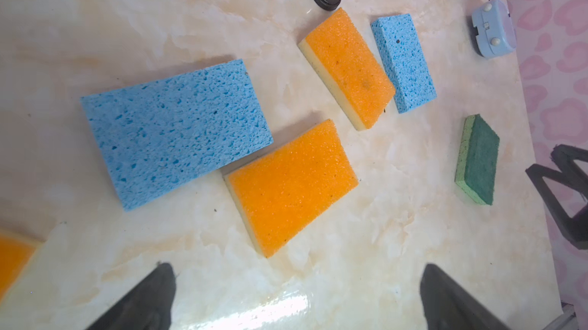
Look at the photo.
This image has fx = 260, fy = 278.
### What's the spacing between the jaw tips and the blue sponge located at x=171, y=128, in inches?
About 5.6 in.

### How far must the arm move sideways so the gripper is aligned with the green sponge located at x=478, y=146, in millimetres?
291 mm to the right or so.

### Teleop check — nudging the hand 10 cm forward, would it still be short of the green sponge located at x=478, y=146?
yep

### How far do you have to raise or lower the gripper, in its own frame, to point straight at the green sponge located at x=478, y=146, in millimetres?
It's 108 mm down.

